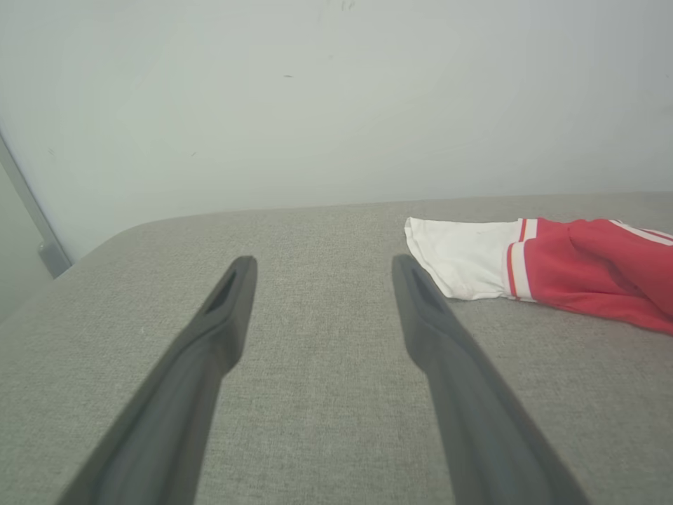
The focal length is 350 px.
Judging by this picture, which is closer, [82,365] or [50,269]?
[82,365]

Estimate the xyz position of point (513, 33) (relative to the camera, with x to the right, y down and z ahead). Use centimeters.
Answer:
(27.9, -34.7, 51.9)

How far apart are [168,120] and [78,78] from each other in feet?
0.578

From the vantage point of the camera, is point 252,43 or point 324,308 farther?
point 252,43

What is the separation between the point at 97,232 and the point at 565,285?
90.4 centimetres

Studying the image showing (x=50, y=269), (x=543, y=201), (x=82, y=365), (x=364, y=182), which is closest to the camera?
(x=82, y=365)

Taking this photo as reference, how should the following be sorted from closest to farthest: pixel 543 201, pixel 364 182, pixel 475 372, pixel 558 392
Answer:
1. pixel 475 372
2. pixel 558 392
3. pixel 543 201
4. pixel 364 182

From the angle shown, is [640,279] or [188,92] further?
[188,92]

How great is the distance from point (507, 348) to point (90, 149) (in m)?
0.804

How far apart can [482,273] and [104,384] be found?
310 mm

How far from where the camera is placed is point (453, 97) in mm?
575

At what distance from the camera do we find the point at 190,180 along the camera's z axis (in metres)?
0.695

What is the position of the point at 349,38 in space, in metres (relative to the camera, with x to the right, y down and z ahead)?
(0.020, -0.347, 0.541)

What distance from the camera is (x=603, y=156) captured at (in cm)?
61.0

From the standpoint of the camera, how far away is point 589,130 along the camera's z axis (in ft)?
1.925

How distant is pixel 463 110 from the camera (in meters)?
0.585

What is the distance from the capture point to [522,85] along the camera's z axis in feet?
1.827

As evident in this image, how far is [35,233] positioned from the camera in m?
0.745

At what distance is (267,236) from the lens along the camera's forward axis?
42.0 cm

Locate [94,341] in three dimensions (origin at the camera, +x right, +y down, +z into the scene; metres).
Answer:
(-0.210, 0.077, 0.293)

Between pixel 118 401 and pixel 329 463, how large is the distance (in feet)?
0.514

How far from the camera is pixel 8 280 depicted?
0.686 metres

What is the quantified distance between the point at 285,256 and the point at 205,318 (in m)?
0.290
